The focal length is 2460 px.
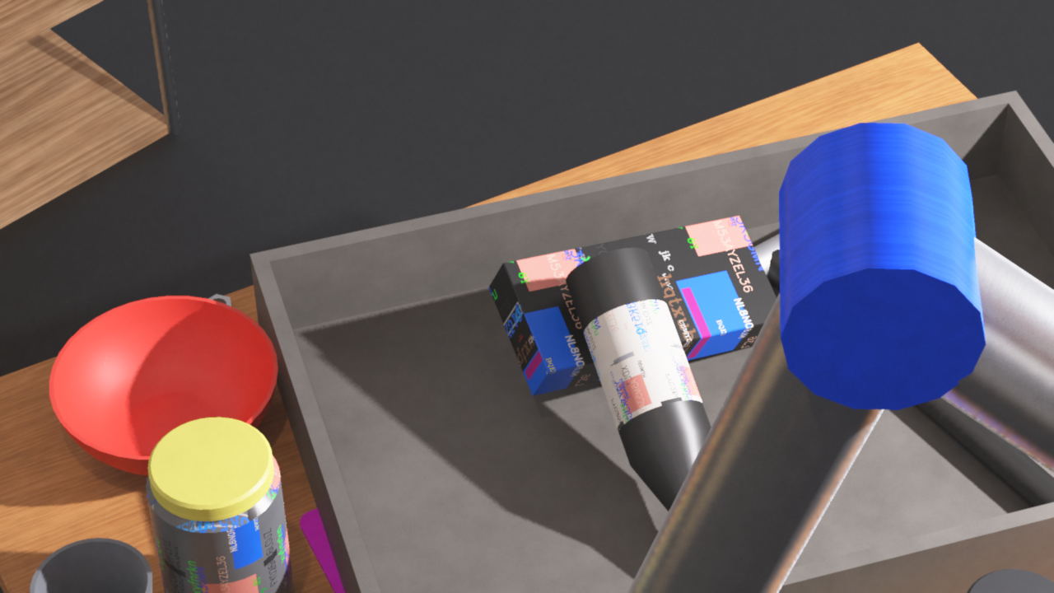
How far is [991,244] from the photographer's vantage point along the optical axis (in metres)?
1.866

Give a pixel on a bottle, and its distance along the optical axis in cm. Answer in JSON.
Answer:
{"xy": [641, 366], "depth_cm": 163.8}

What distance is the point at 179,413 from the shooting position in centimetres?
174.9

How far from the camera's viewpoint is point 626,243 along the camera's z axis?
5.740 ft

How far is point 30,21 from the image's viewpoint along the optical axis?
2686mm

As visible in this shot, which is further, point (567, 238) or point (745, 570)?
point (567, 238)

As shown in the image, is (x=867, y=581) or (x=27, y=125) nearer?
(x=867, y=581)

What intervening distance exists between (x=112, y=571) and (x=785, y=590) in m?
0.428

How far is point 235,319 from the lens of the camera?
5.751ft

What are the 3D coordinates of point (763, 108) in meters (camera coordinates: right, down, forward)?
(0.192, -0.152, 1.989)

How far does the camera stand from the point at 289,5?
309.7cm

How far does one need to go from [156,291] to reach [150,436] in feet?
3.309

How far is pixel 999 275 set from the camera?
1.016 meters

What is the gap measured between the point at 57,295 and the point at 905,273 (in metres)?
1.873

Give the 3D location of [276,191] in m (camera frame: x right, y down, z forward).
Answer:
(-0.290, -0.122, 2.844)

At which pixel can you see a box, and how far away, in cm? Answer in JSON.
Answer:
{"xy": [690, 278], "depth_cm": 175.2}

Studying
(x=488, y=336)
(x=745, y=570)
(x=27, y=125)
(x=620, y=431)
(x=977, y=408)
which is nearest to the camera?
(x=977, y=408)

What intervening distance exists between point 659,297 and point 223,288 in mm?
1142

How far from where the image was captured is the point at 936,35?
303.6 centimetres
